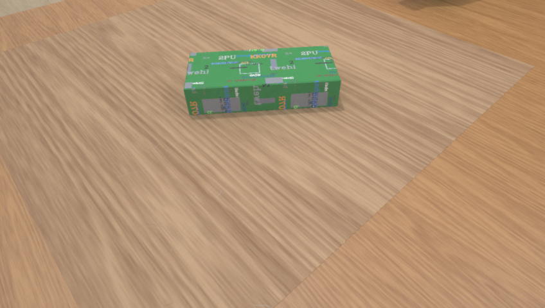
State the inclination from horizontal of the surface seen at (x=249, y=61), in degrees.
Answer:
Around 0 deg
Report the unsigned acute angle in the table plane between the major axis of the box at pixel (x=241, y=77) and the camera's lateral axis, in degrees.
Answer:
Around 4 deg
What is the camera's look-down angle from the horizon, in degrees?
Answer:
Around 45 deg
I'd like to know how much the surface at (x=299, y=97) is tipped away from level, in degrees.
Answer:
Around 90 deg
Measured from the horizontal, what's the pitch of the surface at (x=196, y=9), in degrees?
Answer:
Around 0 deg
